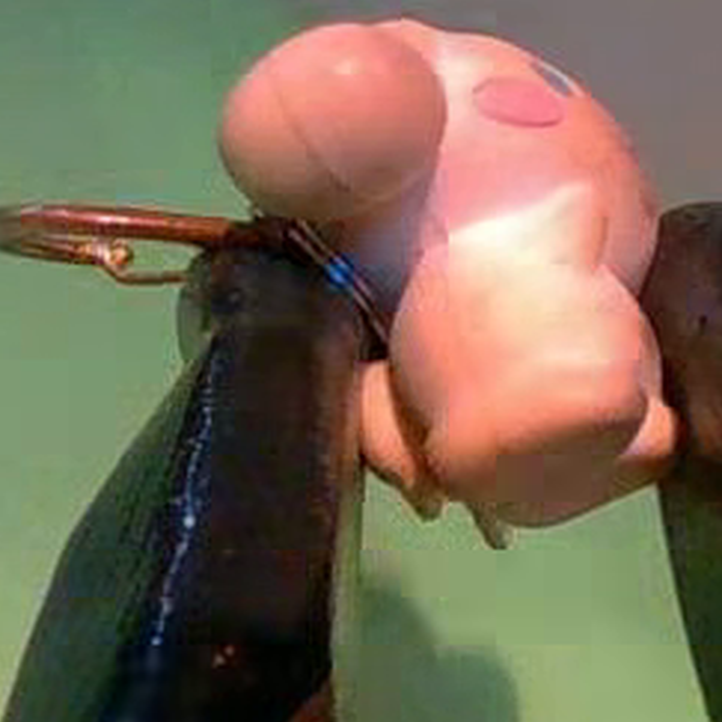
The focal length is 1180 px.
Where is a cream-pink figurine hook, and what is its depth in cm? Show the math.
Location: (491, 200)
Opposite edges: (366, 25), (594, 505)
Apparent size = √((594 − 366)² + (505 − 25)²) = 531 px
Actual size ≈ 4.0 cm
Depth = focal length × actual size ÷ apparent size = 1180 × 4.0 ÷ 531 = 8.9 cm
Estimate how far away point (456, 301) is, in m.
0.086
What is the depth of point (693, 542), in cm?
8.2
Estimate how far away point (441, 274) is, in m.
0.088
